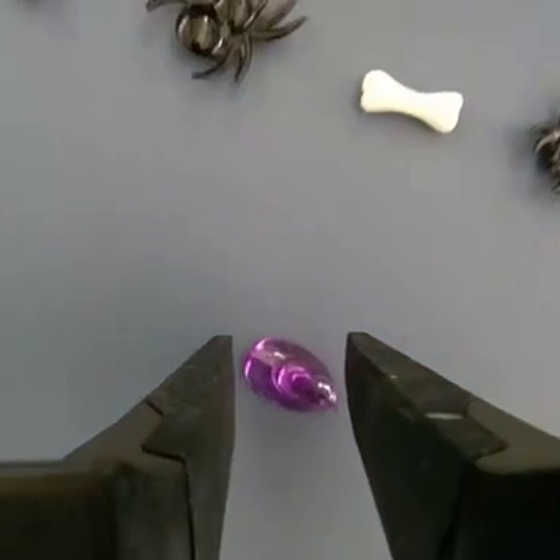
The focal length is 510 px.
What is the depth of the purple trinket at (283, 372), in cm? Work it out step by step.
Actual span ≈ 2.4 cm
Edge pixels: (246, 354), (336, 399)
Apparent span = √((336 - 246)² + (399 - 354)²) = 101 px
Depth = focal length · actual span / apparent span = 510 · 2.4 / 101 = 12.1 cm
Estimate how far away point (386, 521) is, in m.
0.085
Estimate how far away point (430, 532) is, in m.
0.069
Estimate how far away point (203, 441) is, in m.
0.070
